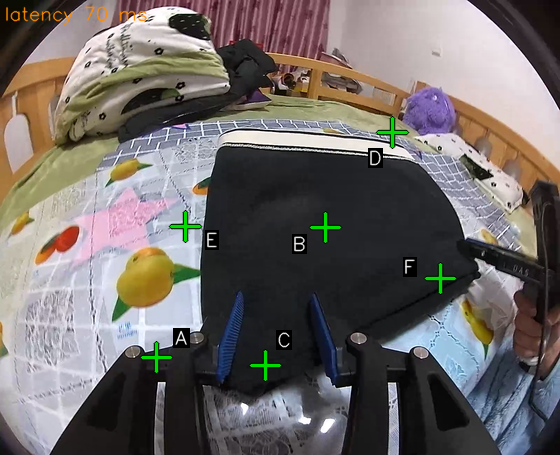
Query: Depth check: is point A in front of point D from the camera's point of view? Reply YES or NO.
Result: YES
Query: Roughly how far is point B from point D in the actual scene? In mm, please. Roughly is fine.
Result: 956
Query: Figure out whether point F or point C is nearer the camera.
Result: point C
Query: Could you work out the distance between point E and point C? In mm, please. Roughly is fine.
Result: 156
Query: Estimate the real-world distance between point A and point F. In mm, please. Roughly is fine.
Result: 214
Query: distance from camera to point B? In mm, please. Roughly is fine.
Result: 178
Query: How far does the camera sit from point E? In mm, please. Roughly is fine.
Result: 204
